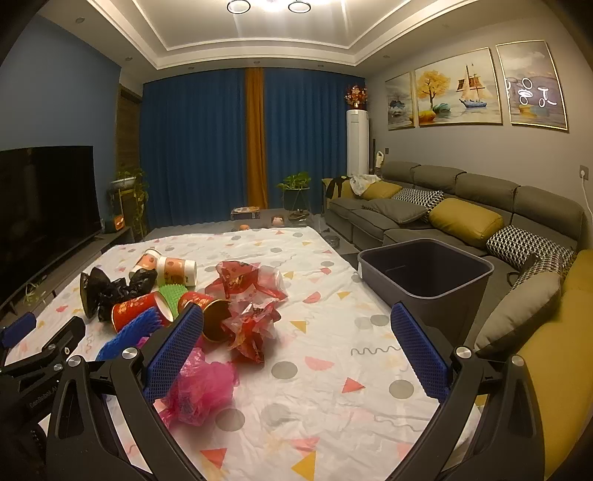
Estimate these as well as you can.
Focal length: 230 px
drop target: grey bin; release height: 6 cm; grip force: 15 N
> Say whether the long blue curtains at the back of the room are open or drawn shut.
The blue curtains are drawn shut.
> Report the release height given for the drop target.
The release height is 6 cm.
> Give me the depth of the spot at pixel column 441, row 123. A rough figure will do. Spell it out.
six feet
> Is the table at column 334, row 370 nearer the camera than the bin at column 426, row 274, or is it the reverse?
the table
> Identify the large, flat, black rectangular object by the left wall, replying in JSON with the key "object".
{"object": "television"}
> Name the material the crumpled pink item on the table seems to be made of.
Thin plastic
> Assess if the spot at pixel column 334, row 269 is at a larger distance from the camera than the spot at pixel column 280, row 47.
no
